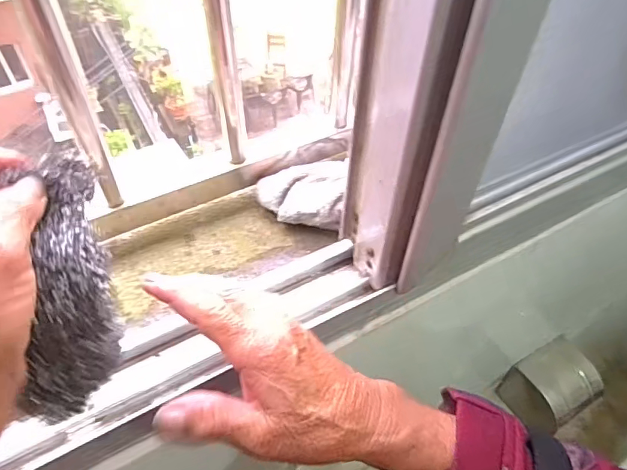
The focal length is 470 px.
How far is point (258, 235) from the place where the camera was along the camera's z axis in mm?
443

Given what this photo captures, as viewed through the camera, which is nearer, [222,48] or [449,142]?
[449,142]

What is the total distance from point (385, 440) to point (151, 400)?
0.16 m

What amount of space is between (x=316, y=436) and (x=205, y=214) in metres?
0.28

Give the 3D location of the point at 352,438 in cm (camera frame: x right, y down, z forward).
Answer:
(2.1, 10.7, 24.8)

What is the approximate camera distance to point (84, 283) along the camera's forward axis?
22.1 centimetres

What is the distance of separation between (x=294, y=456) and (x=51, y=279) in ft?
0.48

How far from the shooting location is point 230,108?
1.324ft

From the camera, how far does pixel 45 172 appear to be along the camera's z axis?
0.23m

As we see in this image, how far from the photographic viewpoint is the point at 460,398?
28.3 cm

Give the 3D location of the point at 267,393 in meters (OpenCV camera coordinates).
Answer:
(-0.024, 0.082, 0.244)

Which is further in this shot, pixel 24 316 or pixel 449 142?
pixel 449 142

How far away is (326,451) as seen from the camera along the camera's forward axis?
0.803ft

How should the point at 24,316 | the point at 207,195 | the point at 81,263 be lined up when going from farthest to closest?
the point at 207,195
the point at 81,263
the point at 24,316

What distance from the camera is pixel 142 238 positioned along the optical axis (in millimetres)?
442

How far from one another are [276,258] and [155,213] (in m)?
0.14

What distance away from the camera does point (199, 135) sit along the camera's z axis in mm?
483

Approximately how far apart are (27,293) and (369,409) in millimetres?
177

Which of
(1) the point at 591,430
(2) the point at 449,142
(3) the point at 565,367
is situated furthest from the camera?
(1) the point at 591,430

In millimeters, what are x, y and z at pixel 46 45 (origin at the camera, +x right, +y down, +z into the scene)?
(-169, -119, 296)

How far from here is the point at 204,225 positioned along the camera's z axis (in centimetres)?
45.5

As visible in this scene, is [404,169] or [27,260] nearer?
[27,260]

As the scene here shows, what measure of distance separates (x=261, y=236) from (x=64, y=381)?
0.759 ft
